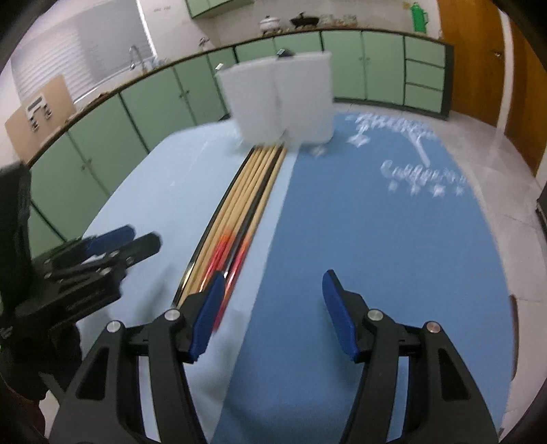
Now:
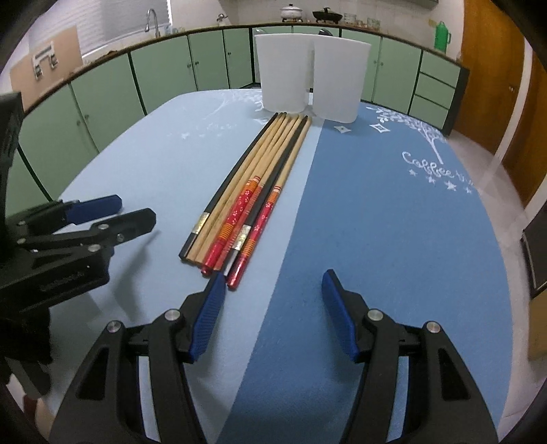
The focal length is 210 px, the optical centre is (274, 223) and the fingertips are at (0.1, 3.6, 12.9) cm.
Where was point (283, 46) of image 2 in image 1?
[249, 79]
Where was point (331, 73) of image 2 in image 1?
[296, 97]
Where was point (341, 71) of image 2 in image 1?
[306, 93]
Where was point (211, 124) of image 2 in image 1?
[195, 167]
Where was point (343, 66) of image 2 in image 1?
[306, 88]
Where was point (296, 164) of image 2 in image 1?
[271, 197]
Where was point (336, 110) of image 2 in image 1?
[311, 132]
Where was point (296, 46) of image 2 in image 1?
[261, 77]
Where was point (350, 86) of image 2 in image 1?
[319, 106]
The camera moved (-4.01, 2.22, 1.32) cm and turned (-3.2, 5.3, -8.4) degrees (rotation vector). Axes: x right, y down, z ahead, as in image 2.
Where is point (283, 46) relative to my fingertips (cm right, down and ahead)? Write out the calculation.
Same point in image 1: (249, 79)
Lens distortion: too large to triangulate
Depth ~ 19.2 cm
Right of the camera ~ 1.2 cm
Down from the camera ~ -22.1 cm
Offset = (right, down, depth) - fingertips = (1.2, -22.1, 19.2) - (0.1, 3.6, 12.9) = (1.1, -25.7, 6.3) cm
Would closing now pinch that exact spot? no
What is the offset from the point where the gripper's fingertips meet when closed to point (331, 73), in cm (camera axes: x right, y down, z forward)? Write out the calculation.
Same point in image 1: (296, 97)
Lens distortion: too large to triangulate
Depth ~ 20.7 cm
Right of the camera ~ 7.2 cm
Down from the camera ~ -18.9 cm
Offset = (right, down, depth) - fingertips = (7.2, -18.9, 20.7) - (0.1, 3.6, 12.9) = (7.1, -22.5, 7.8) cm
Would closing now pinch that exact spot? no
